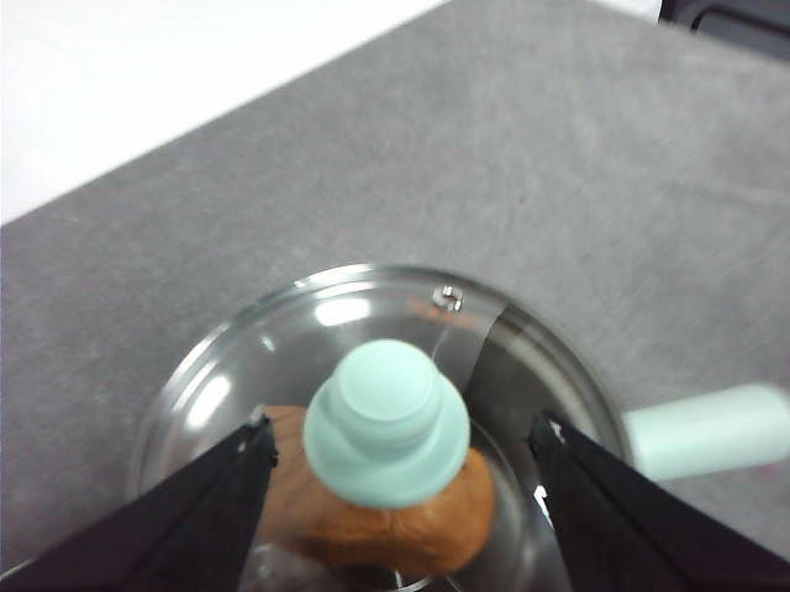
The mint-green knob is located 1 inch from the end effector's fingertips.
